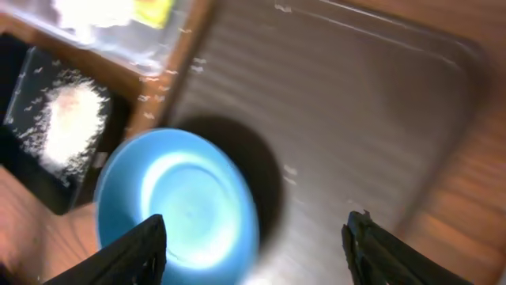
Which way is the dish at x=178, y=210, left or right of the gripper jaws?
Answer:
left
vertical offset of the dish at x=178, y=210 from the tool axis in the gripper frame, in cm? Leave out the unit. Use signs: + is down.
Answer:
14.2
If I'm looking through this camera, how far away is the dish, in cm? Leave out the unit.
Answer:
32.3
